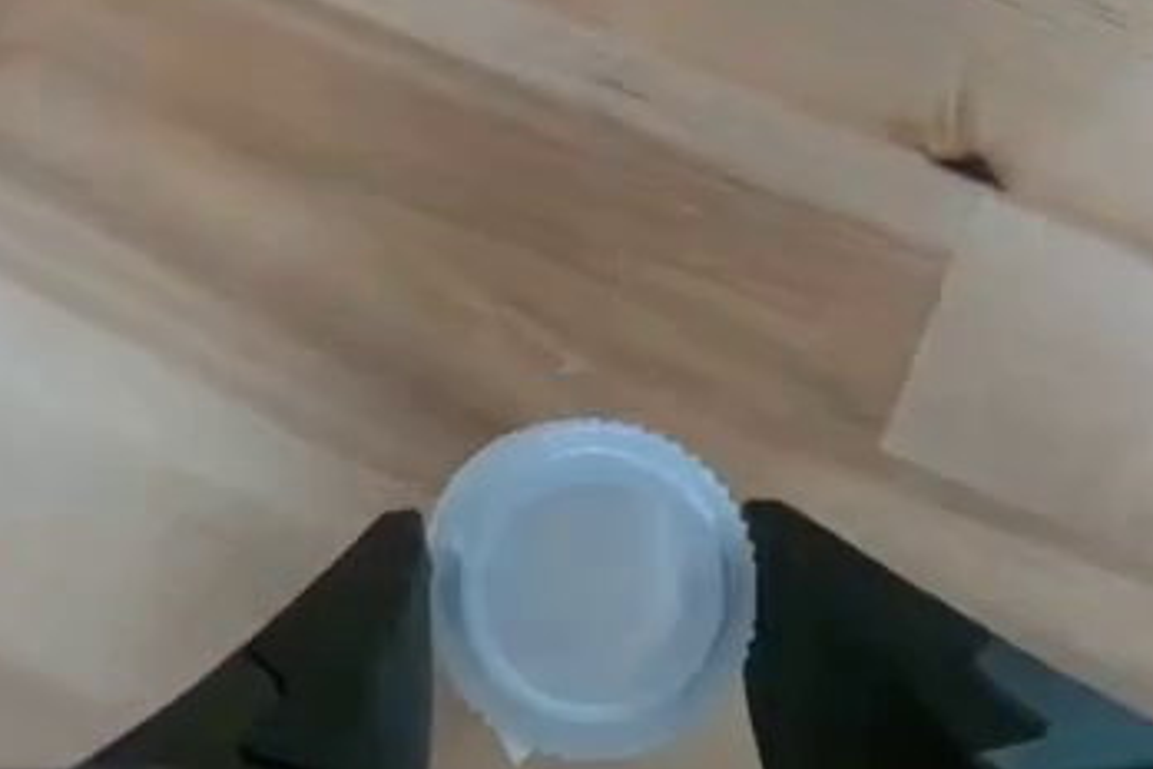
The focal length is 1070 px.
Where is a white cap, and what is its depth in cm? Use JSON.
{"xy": [584, 532], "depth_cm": 9.7}
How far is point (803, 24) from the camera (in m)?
0.167
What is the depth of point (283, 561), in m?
0.160
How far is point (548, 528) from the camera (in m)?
0.098
